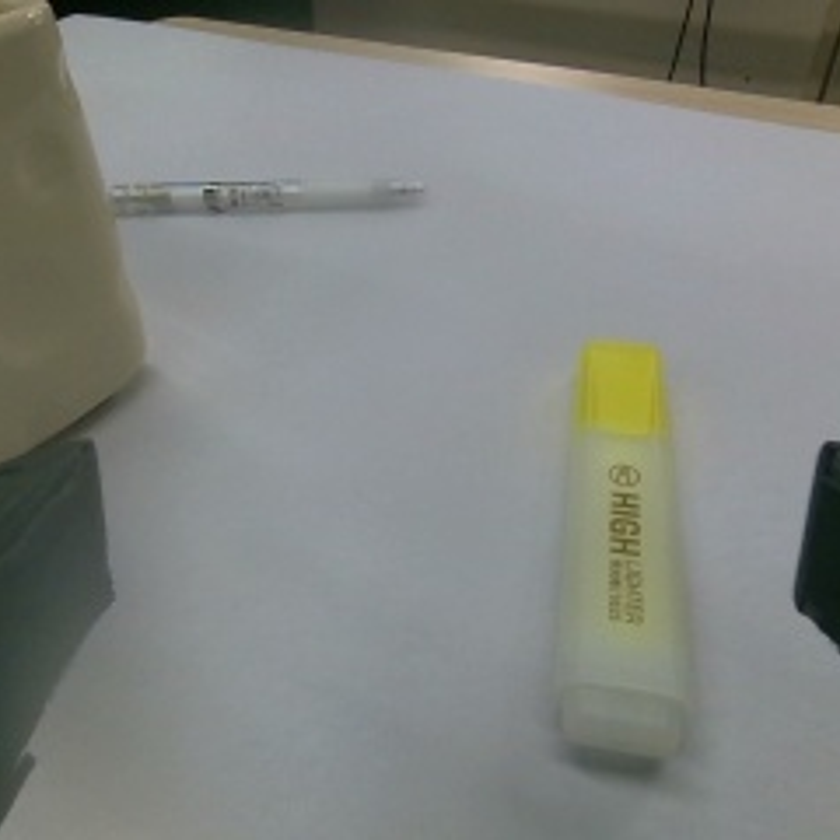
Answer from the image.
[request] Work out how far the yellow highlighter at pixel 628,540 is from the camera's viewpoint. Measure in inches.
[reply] roughly 6.5 inches
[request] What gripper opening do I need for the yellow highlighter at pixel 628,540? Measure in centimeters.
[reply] roughly 2.4 centimeters
